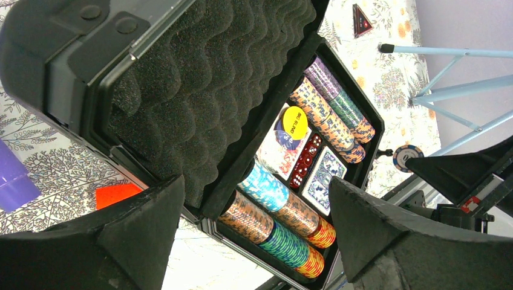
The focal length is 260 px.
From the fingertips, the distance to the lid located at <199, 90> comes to 83 mm.
